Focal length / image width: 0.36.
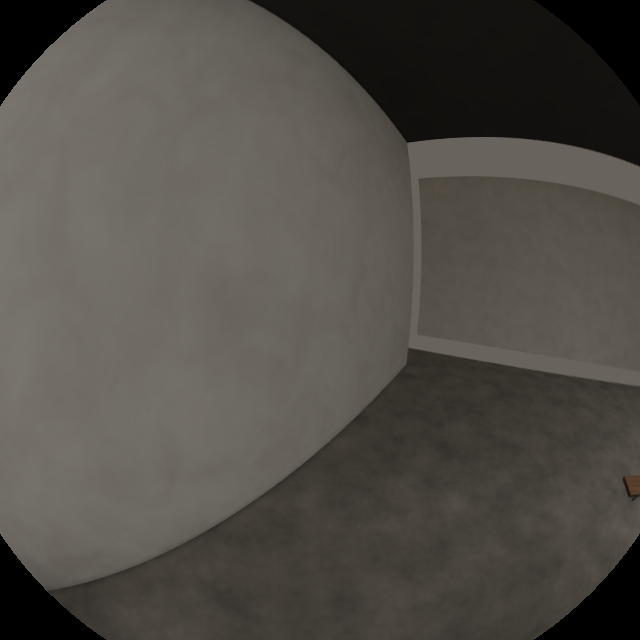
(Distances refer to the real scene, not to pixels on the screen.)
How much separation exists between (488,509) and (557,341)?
4.33 metres

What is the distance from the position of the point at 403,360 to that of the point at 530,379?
216.5 centimetres

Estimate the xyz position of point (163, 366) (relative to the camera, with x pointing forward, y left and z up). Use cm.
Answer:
(73.9, 60.1, -17.9)

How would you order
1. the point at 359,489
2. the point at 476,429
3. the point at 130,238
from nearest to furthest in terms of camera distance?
the point at 130,238 < the point at 359,489 < the point at 476,429

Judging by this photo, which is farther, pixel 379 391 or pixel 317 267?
pixel 379 391

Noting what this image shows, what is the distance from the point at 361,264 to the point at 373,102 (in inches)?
79.73

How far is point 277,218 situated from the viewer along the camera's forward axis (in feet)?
3.59

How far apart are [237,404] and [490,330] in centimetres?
488.7

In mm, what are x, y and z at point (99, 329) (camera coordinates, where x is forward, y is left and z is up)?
(526, 737, -32)

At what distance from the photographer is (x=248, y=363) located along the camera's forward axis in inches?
42.50

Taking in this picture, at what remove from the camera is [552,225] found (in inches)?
103.42

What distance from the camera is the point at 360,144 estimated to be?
1.63 meters

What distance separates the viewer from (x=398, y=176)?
2389 millimetres

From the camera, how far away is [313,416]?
158.2 cm

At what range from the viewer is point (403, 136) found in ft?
8.19

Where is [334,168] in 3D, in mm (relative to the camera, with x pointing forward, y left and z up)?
(1394, -102, 1068)

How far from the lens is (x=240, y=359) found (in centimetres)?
103.9

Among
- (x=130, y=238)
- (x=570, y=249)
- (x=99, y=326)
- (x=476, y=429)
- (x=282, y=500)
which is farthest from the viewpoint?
(x=570, y=249)

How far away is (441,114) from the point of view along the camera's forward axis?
5.791ft

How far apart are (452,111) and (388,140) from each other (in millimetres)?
967

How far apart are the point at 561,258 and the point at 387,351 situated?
13.937 ft

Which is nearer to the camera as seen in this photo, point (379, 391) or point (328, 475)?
point (328, 475)
